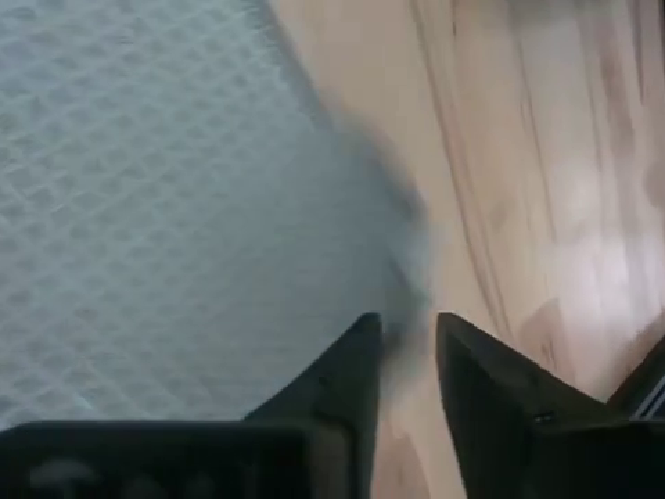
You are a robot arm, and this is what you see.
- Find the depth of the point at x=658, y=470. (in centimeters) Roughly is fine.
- 4 cm
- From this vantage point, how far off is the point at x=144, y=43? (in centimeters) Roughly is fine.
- 14 cm
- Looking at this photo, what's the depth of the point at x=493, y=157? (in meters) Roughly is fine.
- 0.23 m
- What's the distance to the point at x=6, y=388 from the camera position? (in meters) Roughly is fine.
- 0.13 m
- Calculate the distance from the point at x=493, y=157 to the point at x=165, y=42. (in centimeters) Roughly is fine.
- 16 cm
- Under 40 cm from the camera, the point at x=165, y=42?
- yep
